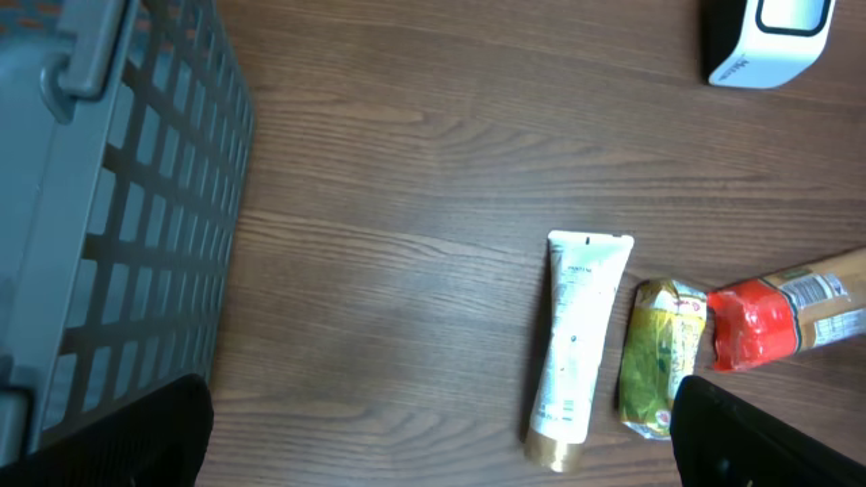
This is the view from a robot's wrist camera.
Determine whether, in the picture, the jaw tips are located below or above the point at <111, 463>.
Above
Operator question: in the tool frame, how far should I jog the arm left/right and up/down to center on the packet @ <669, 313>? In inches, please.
Right by 8in and down by 6in
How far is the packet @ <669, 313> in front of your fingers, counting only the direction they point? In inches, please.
10in
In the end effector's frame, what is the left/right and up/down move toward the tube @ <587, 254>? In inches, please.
Right by 5in and down by 4in
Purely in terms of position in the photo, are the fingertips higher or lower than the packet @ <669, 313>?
Lower
